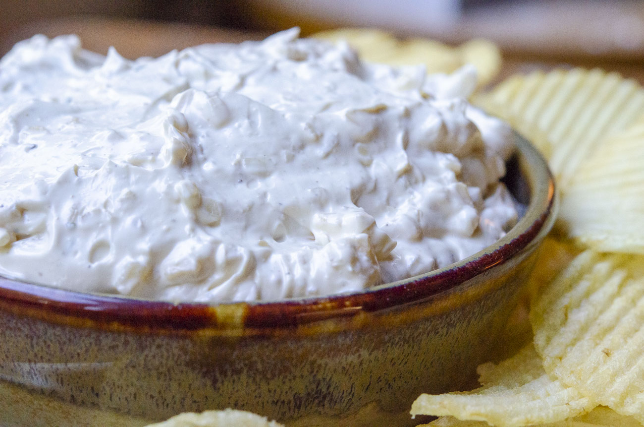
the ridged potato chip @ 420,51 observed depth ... 265 millimetres
